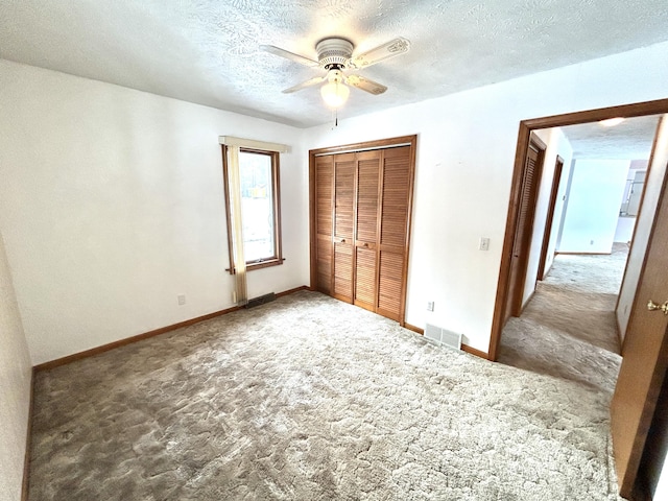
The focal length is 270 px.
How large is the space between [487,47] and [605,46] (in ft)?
2.23

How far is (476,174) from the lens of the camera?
2424mm

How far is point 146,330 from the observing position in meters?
2.80

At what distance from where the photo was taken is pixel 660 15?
1341 millimetres

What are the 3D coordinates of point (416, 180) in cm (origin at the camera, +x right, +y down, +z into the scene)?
(85, -72, 281)

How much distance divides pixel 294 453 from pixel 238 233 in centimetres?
237

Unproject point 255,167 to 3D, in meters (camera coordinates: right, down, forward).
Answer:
(-1.01, -1.07, 3.53)

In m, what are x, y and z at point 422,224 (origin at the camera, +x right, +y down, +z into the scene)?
(0.91, -0.26, 2.84)

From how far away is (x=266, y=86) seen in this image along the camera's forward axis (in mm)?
2314

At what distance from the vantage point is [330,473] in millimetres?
1479

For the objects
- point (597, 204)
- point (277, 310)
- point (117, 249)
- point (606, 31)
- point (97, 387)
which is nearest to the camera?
point (606, 31)

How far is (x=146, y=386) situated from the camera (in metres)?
2.11

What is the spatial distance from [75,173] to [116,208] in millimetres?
372

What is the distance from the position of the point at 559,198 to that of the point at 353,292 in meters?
4.13

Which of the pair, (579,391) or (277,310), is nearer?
(579,391)

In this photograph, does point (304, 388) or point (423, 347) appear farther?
point (423, 347)

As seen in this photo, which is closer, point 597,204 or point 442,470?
point 442,470

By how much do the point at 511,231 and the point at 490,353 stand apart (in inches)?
44.2

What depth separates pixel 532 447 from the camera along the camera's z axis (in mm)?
1645

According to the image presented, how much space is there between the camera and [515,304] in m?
3.45

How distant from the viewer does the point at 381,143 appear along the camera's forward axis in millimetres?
3014

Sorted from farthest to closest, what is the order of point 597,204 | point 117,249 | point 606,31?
point 597,204
point 117,249
point 606,31

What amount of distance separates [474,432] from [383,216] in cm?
213
